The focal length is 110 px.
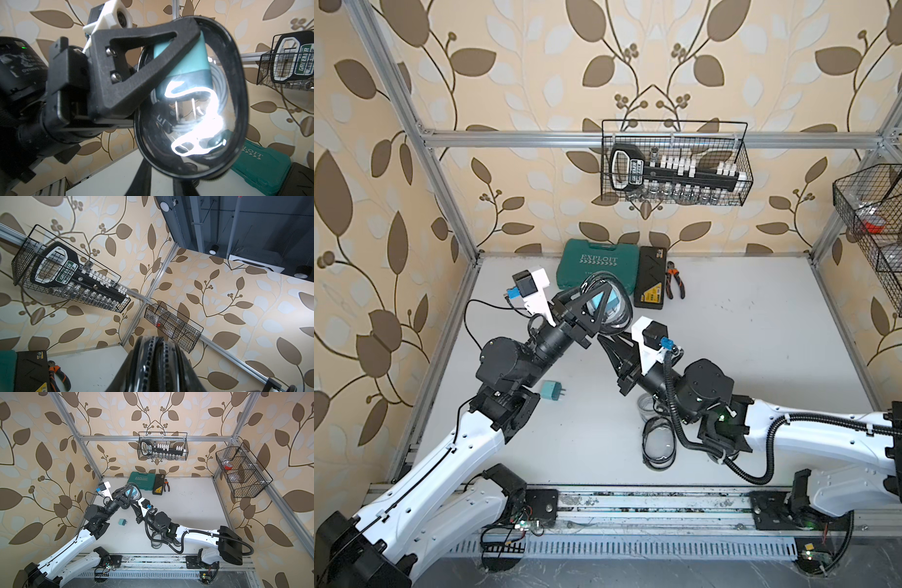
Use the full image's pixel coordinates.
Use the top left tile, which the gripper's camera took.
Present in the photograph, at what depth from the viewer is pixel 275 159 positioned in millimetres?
410

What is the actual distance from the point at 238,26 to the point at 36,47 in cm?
78.6

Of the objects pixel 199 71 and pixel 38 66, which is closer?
pixel 199 71

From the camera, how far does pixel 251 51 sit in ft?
1.526

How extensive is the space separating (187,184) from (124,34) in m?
0.103

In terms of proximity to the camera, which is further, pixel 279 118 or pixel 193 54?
pixel 279 118

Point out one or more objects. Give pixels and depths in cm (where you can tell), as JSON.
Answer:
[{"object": "teal plug", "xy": [192, 59], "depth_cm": 7.4}, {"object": "grey cable coil", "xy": [219, 86]}]

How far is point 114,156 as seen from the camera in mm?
623

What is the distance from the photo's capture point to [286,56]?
0.300m

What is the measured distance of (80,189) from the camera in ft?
1.433

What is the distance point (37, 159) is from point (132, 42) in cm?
16.9

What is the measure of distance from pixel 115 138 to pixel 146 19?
0.642 m

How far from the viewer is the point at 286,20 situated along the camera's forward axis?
375 mm

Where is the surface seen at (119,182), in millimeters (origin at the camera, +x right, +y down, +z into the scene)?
(-166, 329, 448)

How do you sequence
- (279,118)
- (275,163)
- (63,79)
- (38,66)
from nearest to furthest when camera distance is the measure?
(63,79) → (38,66) → (275,163) → (279,118)

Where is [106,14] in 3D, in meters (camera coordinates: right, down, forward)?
(-0.061, -0.087, 0.126)

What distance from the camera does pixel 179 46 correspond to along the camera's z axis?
0.072 meters

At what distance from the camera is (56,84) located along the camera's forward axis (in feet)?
0.229
